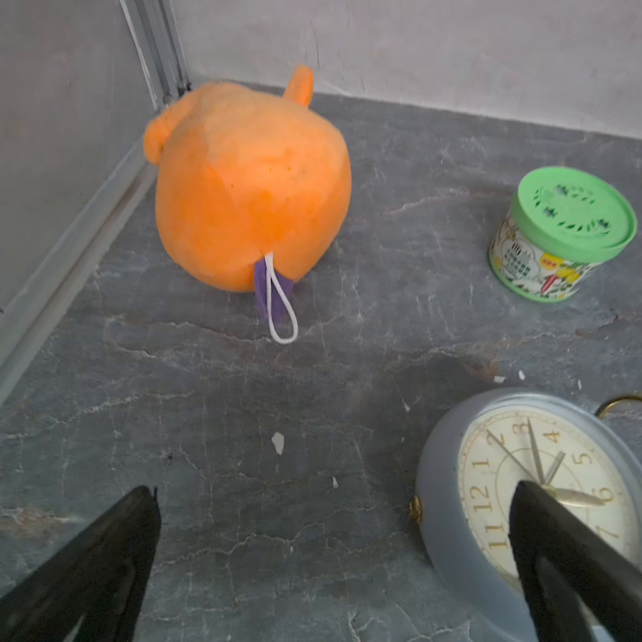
Carrying the grey clock to the orange plush toy means a horizontal move to the left in the frame.
Horizontal side of the green-lidded jar where the fingertips appear: left
toward the grey clock, the camera-relative depth direction for the green-lidded jar: closer
The way the orange plush toy must go, vertically in the frame, to land at the grey clock is down.
